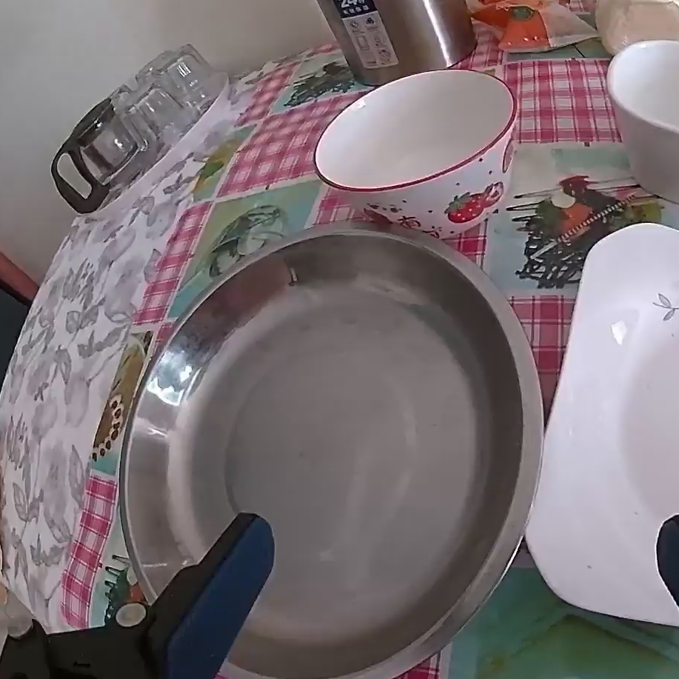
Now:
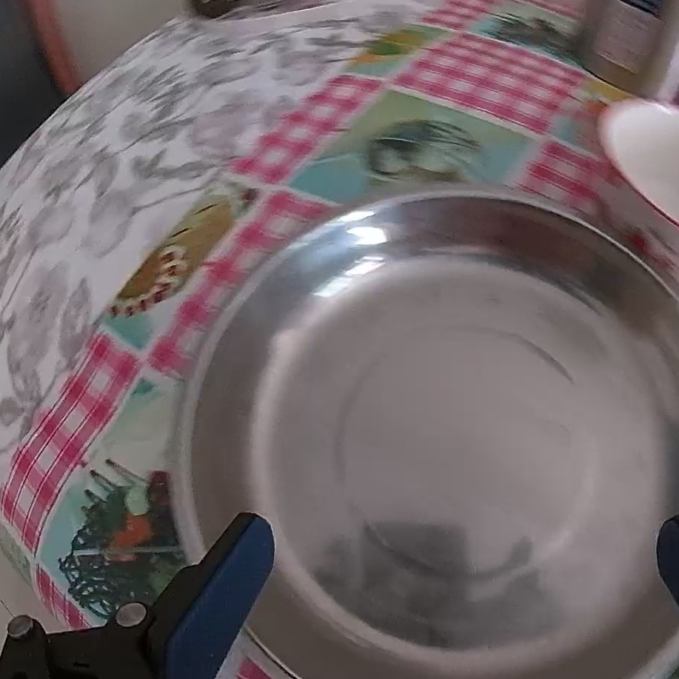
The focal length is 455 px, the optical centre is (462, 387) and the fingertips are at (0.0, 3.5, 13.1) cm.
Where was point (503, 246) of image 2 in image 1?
[296, 283]
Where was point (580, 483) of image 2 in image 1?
[405, 438]
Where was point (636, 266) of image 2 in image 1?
[381, 240]
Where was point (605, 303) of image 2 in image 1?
[386, 282]
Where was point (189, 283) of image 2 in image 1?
[126, 418]
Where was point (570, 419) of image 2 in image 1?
[389, 389]
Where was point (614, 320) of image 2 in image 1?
[399, 291]
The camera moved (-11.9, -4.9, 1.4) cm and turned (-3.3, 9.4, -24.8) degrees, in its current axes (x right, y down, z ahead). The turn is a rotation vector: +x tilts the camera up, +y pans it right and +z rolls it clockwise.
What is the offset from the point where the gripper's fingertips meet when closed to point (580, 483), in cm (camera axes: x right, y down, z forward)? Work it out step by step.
In image 1: (405, 438)
Lens distortion: small
Without the rotation = (405, 438) rotated by (3.3, -9.4, 24.8) degrees = (318, 368)
Disparity in x = 318 - 580 = -262 px
Pixels from centre = 318 - 462 = -144 px
Depth = (focal length * move right - pixels from centre * move ahead) / disparity = (455 * (-11.9) - (-144) * 1.4) / (-262) = (-5414.5 - (-201.6)) / (-262) = -5212.9 / (-262) = 19.9 cm
Right of the camera: about 5.4 cm
Down from the camera: about 4.4 cm
From the fingertips = (right, down, depth) - fingertips = (5.4, 4.4, 19.9) - (0.0, 3.5, 13.1) = (5.4, 0.9, 6.8) cm
If I closed now, would that point be between the fingertips? no
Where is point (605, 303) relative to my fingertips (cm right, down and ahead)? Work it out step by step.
In image 1: (386, 282)
Lens distortion: small
Without the rotation = (386, 282) rotated by (3.3, -9.4, 24.8) degrees = (367, 211)
Disparity in x = 367 - 605 = -238 px
Pixels from centre = 367 - 462 = -95 px
Depth = (focal length * move right - pixels from centre * move ahead) / disparity = (455 * (-11.9) - (-95) * 1.4) / (-238) = (-5414.5 - (-133)) / (-238) = -5281.5 / (-238) = 22.2 cm
Right of the camera: about 7.3 cm
Down from the camera: about -4.3 cm
From the fingertips = (right, down, depth) - fingertips = (7.3, -4.3, 22.2) - (0.0, 3.5, 13.1) = (7.3, -7.8, 9.1) cm
If I closed now, would that point be between the fingertips? no
